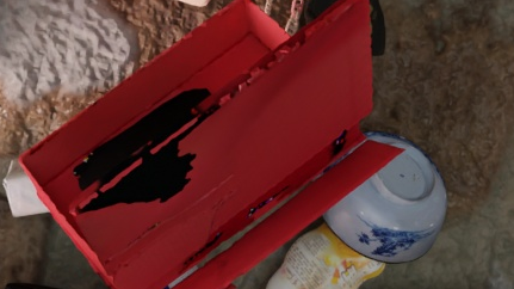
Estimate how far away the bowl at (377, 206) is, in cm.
84.3
